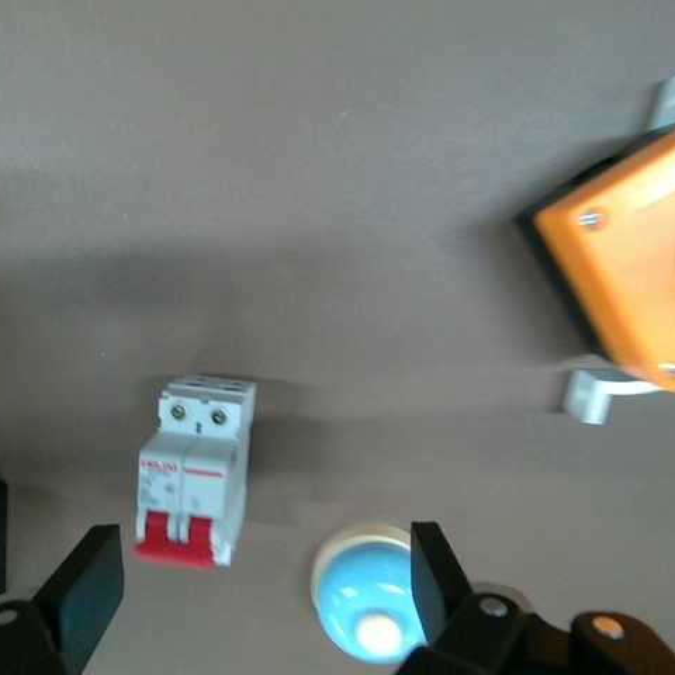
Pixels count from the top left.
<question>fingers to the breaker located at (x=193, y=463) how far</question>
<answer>Roughly 62mm.</answer>
